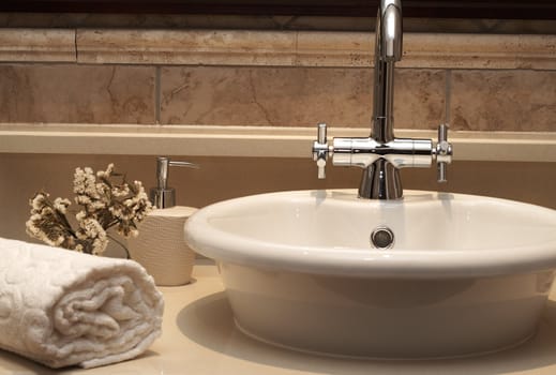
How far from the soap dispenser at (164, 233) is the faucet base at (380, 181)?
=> about 0.29m
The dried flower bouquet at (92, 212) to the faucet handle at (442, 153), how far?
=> about 0.45m
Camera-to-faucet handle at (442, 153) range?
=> about 1.67m
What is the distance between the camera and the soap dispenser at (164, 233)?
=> about 1.71m
